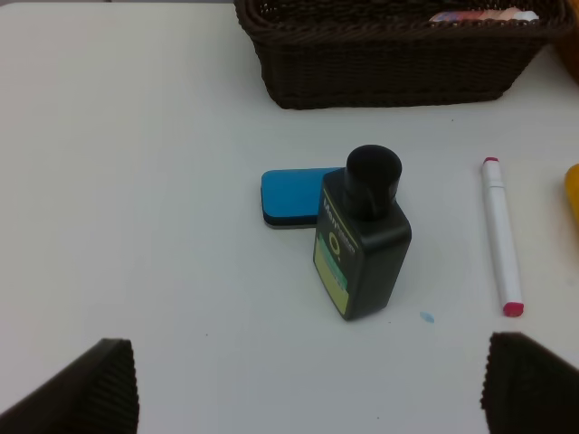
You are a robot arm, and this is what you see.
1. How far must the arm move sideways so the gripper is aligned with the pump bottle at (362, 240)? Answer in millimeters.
right 38 mm
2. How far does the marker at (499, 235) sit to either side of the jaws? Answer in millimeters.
right 161 mm
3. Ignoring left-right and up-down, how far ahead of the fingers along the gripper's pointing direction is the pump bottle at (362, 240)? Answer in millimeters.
190 mm
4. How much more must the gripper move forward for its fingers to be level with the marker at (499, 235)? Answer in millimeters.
294 mm
